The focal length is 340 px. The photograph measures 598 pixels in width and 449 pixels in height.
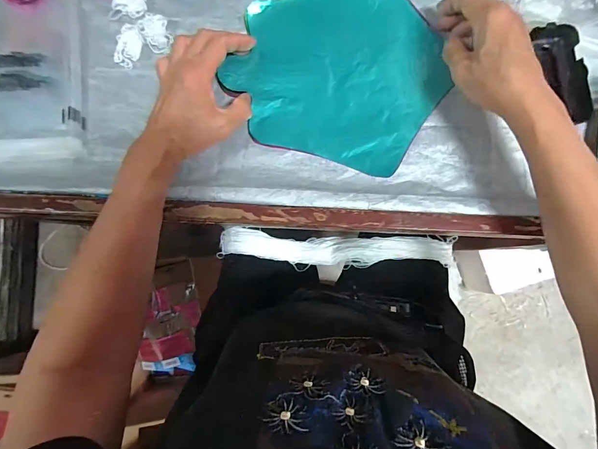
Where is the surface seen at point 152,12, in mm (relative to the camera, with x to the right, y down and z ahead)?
(-167, -242, 402)

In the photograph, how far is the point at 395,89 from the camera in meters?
0.396

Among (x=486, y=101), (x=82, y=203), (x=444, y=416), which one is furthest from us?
(x=82, y=203)

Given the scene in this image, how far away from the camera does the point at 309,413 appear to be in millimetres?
224

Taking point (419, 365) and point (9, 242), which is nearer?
point (419, 365)

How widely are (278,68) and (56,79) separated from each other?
0.259 metres

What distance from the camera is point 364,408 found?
0.758 feet

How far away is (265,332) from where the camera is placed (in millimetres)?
473

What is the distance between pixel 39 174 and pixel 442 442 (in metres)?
0.472

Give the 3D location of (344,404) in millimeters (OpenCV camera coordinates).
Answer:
(32, 126, 234)

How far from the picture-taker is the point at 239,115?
0.370m

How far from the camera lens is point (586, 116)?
363mm

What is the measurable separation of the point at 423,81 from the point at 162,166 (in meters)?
0.297

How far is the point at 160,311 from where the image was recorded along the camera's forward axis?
0.946m

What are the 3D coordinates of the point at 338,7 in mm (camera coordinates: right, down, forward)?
(47, -253, 407)

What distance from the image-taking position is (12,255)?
1.006 meters

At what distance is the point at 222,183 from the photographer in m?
0.384

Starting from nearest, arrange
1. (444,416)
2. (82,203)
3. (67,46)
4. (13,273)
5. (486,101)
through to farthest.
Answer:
(444,416) < (486,101) < (82,203) < (67,46) < (13,273)

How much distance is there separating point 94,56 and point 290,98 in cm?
23.4

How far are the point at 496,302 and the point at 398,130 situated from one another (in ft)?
2.949

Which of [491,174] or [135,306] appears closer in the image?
[135,306]

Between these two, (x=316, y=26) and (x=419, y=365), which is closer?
(x=419, y=365)

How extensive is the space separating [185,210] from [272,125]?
13.5 cm
